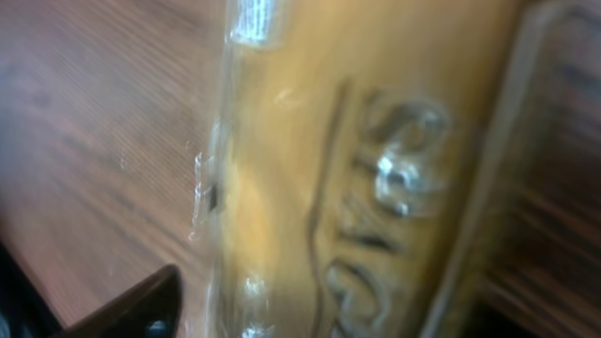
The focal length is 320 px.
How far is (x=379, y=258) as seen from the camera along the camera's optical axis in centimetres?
9.6

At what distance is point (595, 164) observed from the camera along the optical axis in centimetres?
7.0

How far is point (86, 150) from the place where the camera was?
0.184 m

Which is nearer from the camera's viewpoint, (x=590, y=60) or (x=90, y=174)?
(x=590, y=60)

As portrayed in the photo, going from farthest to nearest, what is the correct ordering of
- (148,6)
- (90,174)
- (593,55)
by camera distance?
(90,174) → (148,6) → (593,55)

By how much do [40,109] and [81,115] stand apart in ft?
0.173

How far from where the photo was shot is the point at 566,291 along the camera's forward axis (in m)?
0.078

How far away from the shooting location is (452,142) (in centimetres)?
8.2

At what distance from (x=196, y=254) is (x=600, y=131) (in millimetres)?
148

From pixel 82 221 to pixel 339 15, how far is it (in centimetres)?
20.9

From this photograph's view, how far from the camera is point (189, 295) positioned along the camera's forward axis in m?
0.160

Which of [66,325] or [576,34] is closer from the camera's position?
[576,34]

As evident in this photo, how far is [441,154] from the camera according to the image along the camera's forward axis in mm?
83

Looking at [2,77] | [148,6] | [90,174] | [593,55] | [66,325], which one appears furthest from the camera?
[66,325]

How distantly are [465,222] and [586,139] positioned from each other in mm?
32

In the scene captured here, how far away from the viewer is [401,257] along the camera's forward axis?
9.3cm

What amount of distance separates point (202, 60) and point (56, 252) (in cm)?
21.8

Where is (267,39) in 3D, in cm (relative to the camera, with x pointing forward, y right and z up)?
(10.3, -1.1, 4.2)

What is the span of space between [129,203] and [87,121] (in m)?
0.053

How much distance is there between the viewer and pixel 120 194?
17.5cm

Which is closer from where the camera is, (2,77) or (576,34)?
(576,34)

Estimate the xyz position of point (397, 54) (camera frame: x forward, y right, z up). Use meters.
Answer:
(0.084, 0.026, 0.030)

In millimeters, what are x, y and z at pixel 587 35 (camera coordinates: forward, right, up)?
(66, 60, 28)
